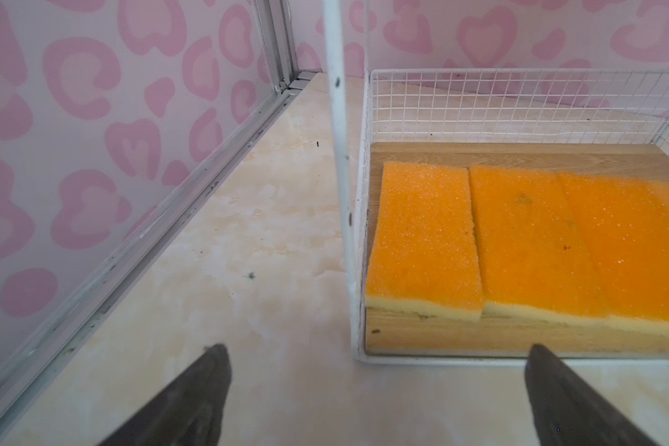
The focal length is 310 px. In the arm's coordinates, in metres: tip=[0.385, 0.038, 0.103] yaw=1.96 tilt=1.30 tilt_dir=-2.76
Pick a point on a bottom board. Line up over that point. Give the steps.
Bottom board: pixel (409, 334)
Where the gripper would land: (370, 438)
Error right in the image ~ 0.023 m
Error up in the image ~ 0.045 m
Image right, in the arm's axes = (cos(yaw), sin(yaw)) = (cos(1.96), sin(1.96)) = (-0.379, 0.925)
Image up, in the arm's axes = (-sin(yaw), cos(yaw)) = (-0.925, -0.379)
Move = error right * image right + error up * image up = 0.023 * (-0.379, 0.925) + 0.045 * (-0.925, -0.379) = (-0.050, 0.004) m
New position = tip + move = (0.385, 0.038) + (-0.050, 0.004) = (0.335, 0.042) m
Distance to move = sqrt((-0.050)**2 + 0.004**2) = 0.050 m
Already lined up (within 0.02 m)? 0.050 >= 0.02, so no
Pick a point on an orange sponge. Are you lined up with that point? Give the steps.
Orange sponge: pixel (667, 296)
Where the gripper would land: (370, 438)
Error right in the image ~ 0.174 m
Error up in the image ~ 0.054 m
Image right, in the arm's axes = (cos(yaw), sin(yaw)) = (cos(1.96), sin(1.96)) = (-0.379, 0.925)
Image up, in the arm's axes = (-sin(yaw), cos(yaw)) = (-0.925, -0.379)
Move = error right * image right + error up * image up = 0.174 * (-0.379, 0.925) + 0.054 * (-0.925, -0.379) = (-0.116, 0.140) m
New position = tip + move = (0.385, 0.038) + (-0.116, 0.140) = (0.269, 0.178) m
Distance to move = sqrt((-0.116)**2 + 0.140**2) = 0.182 m
Lined up (within 0.02 m)? 0.182 >= 0.02, so no
